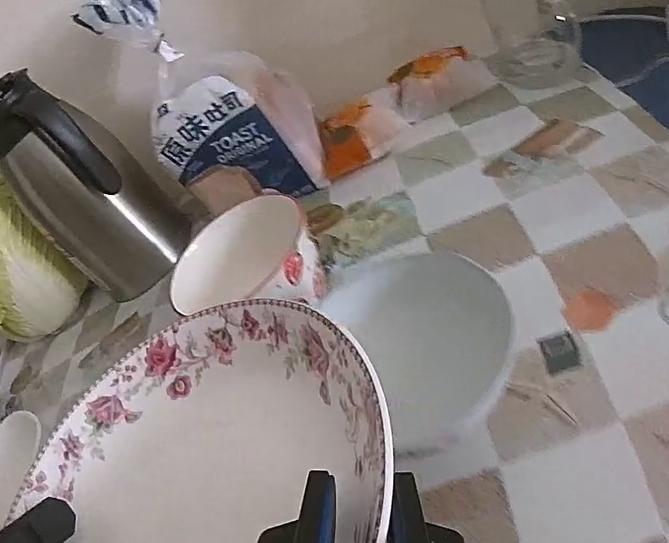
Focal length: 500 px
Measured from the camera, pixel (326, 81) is 55.7 cm away.
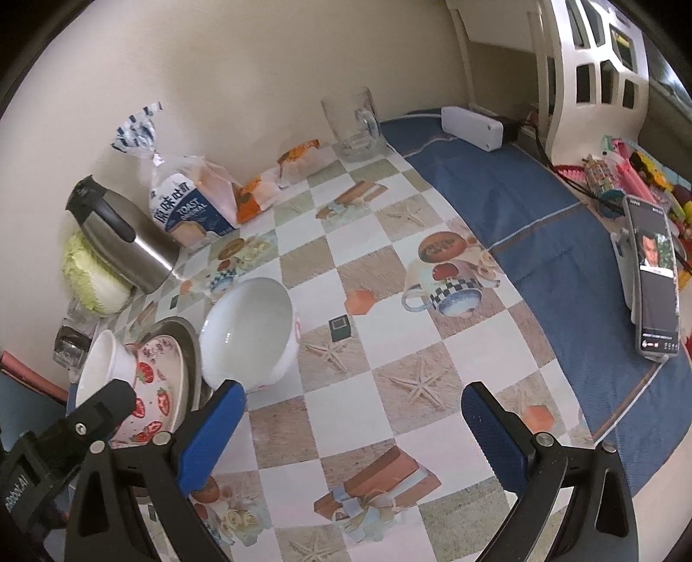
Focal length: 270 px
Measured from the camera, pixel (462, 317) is 22.3 cm away.
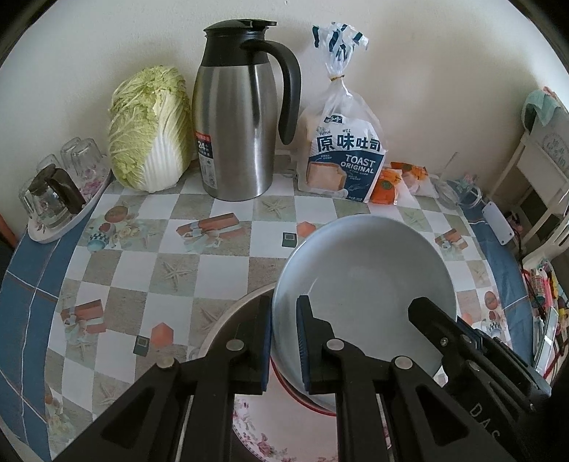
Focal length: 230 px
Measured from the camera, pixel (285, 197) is 37.9 cm away.
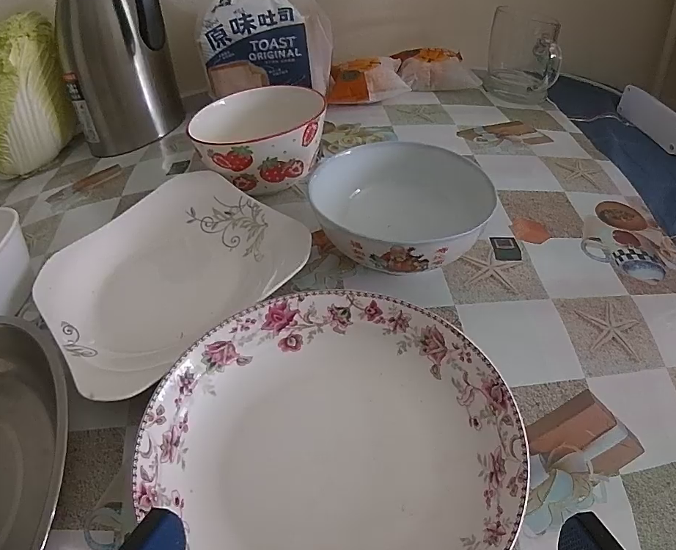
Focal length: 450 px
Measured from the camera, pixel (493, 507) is 16.8 cm away.
